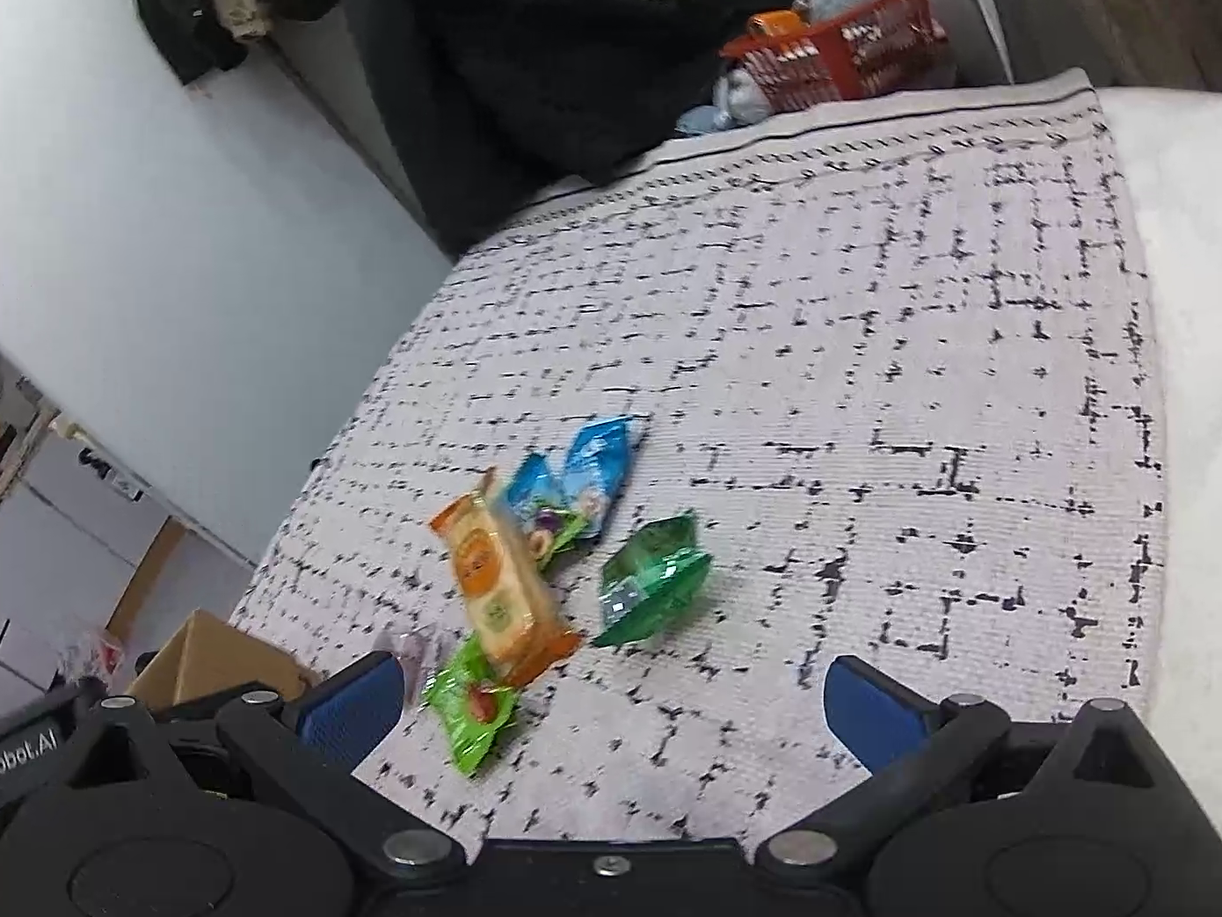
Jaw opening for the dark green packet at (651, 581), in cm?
about 3.5 centimetres

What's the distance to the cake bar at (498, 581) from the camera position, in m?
about 0.287 metres

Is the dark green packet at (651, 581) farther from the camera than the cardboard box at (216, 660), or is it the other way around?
the cardboard box

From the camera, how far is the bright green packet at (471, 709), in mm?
about 274 millimetres

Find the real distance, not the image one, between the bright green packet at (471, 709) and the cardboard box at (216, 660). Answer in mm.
about 159 millimetres

